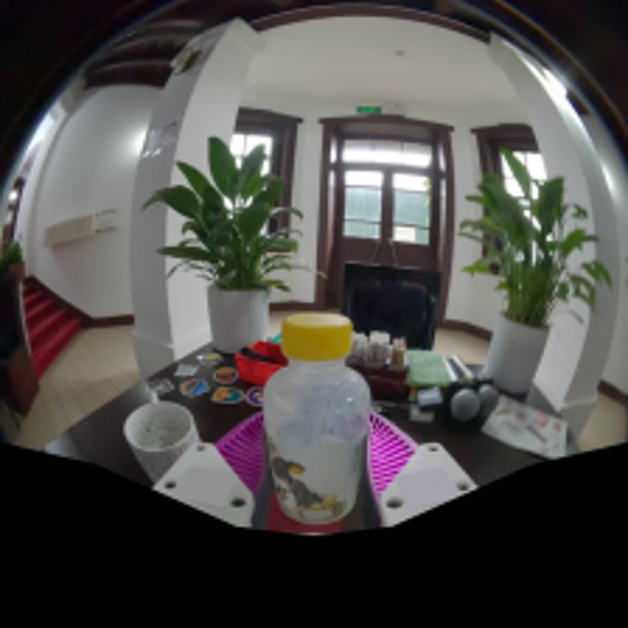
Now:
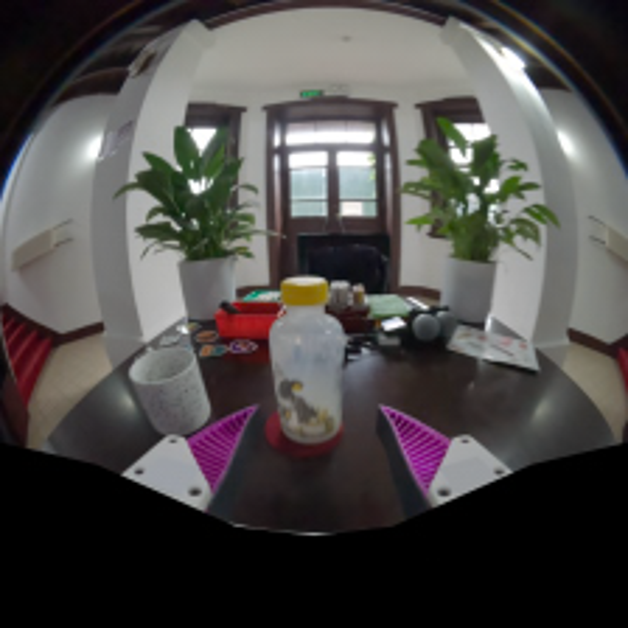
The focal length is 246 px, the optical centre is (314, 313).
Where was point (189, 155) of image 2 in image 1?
[225, 171]
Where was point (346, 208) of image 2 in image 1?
[399, 233]
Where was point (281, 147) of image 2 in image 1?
[337, 163]
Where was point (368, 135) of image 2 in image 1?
[424, 159]
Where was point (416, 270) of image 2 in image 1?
[463, 304]
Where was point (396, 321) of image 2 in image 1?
[434, 392]
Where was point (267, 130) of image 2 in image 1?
[324, 144]
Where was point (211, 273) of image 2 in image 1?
[240, 305]
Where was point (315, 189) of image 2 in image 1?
[369, 209]
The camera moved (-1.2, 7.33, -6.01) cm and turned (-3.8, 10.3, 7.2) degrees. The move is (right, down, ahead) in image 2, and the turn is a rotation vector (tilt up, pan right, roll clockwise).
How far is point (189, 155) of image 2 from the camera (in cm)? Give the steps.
In image 1: (225, 171)
Lens distortion: too large to triangulate
Depth ≈ 47.0 cm
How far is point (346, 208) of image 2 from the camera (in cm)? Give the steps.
In image 1: (399, 233)
Lens distortion: too large to triangulate
Depth ≈ 346.6 cm
